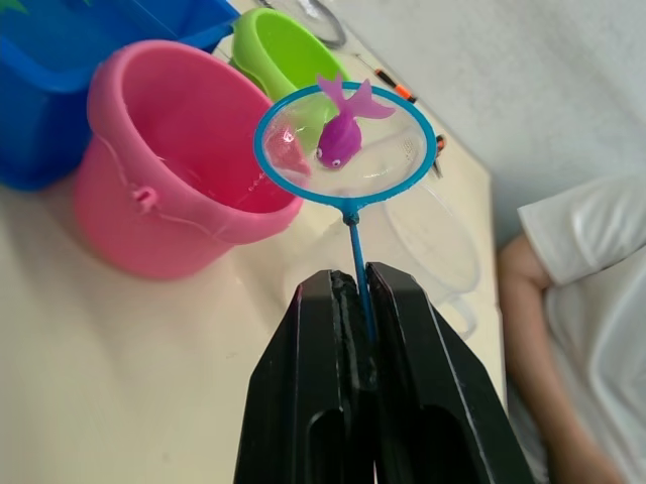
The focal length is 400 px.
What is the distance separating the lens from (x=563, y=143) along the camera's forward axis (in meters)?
0.764

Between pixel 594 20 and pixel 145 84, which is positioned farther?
pixel 594 20

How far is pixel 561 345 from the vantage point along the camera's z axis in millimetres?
594

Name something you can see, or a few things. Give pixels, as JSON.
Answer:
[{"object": "blue-rimmed net", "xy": [344, 140]}]

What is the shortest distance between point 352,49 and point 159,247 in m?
0.547

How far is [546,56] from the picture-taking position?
0.666m

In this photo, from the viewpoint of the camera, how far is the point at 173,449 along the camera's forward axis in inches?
7.65

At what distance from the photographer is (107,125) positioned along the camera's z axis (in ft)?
0.539

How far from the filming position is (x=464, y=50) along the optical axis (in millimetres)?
693

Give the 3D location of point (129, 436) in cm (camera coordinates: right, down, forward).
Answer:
(-9.3, 9.5, 18.7)

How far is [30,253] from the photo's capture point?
0.665ft

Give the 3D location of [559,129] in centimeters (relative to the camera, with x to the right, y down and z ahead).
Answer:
(45.4, -21.1, 74.7)

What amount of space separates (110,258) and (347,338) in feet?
0.639

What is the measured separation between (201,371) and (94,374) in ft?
0.178

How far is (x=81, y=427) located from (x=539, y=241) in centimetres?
64.3

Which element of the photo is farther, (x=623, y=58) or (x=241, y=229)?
(x=623, y=58)

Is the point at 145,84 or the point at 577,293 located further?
the point at 577,293

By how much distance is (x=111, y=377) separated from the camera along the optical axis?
19.6cm
